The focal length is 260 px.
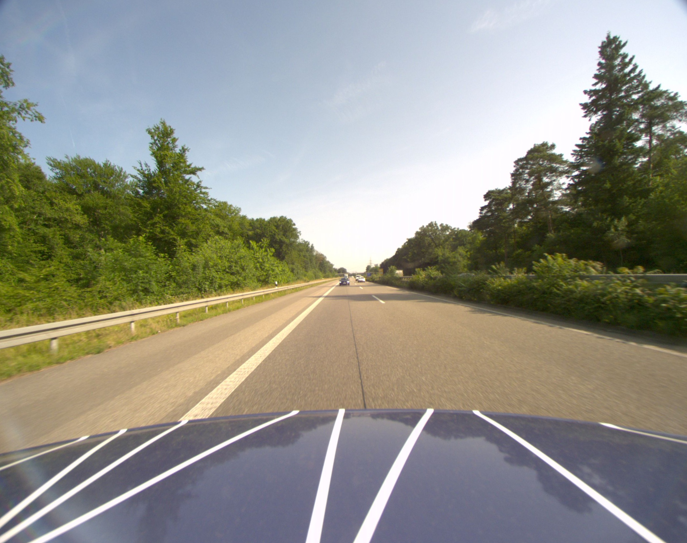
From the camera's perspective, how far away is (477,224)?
56.9 m

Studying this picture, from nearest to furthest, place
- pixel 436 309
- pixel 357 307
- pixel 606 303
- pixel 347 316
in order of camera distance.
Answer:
1. pixel 606 303
2. pixel 347 316
3. pixel 436 309
4. pixel 357 307

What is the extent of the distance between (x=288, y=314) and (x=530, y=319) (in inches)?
375

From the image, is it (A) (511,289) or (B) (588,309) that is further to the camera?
(A) (511,289)

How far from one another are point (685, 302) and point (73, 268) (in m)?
56.4

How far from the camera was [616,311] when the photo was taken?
689 cm

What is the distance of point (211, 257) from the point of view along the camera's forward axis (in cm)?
1886

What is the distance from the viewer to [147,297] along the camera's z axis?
46.5ft

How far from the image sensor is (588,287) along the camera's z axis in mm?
8105

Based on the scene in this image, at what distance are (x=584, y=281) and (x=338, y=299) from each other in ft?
42.5

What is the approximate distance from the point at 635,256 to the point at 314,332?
149ft

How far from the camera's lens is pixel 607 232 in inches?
1299

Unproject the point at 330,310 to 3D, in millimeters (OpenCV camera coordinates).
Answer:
(-680, 1955, 12884)

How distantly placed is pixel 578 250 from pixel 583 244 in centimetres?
326

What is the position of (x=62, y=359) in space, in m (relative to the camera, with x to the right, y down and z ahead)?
(-5.87, 1.84, 5.36)

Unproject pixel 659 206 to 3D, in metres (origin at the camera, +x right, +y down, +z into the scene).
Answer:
(30.22, -6.14, 25.39)

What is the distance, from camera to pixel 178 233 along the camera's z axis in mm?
22649

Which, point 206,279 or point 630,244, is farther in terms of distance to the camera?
point 630,244

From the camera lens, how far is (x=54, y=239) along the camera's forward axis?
30061mm

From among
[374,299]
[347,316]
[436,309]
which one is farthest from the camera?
[374,299]

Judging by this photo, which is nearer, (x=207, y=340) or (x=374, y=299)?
(x=207, y=340)

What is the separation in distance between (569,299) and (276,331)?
9305 mm

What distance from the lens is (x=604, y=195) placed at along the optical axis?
109 feet
